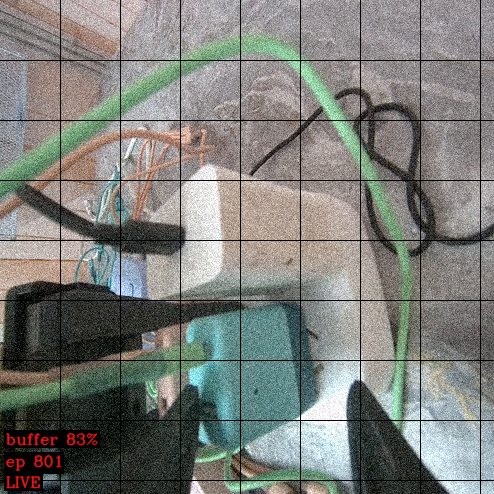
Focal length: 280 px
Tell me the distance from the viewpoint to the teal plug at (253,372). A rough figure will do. Maybe 0.10 meters.
